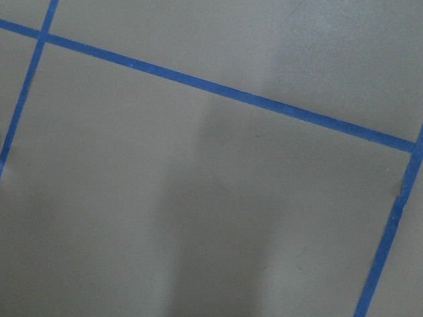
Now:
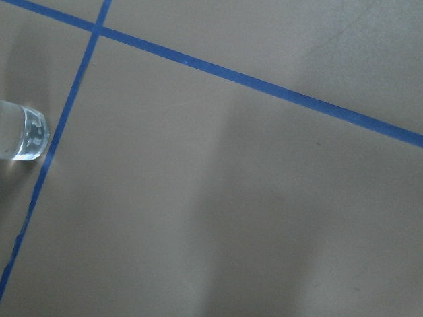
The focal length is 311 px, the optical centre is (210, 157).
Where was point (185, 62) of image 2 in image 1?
[131, 65]
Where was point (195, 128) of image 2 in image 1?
[144, 128]
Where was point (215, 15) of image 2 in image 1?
[157, 20]
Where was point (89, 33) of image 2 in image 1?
[35, 40]
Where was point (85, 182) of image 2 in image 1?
[38, 188]
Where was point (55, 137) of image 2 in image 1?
[5, 145]
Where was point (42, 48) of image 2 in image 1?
out of view
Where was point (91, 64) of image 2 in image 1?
[39, 70]
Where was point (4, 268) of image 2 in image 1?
out of view
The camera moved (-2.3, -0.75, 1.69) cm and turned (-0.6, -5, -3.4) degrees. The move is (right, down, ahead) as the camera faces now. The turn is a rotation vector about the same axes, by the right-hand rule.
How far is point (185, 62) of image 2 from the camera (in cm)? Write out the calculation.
In image 1: (131, 65)
Lens distortion: small
Corrected for the turn = (131, 65) rotated by (0.6, 5, 3.4) degrees = (165, 59)
Shift in x = 165 - 185 = -20 px
Pixels from centre = 165 - 210 = -45 px
Depth = (focal length * move right - pixels from centre * move ahead) / shift = (311 * (-2.3) - (-45) * 1.69) / (-20) = (-715.3 - (-76.05)) / (-20) = -639.25 / (-20) = 32.0 cm
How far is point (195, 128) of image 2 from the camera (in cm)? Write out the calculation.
In image 1: (144, 128)
Lens distortion: small
Corrected for the turn = (144, 128) rotated by (0.6, 5, 3.4) degrees = (174, 122)
Shift in x = 174 - 195 = -21 px
Pixels from centre = 174 - 210 = -36 px
Depth = (focal length * move right - pixels from centre * move ahead) / shift = (311 * (-2.3) - (-36) * 1.69) / (-21) = (-715.3 - (-60.84)) / (-21) = -654.46 / (-21) = 31.2 cm
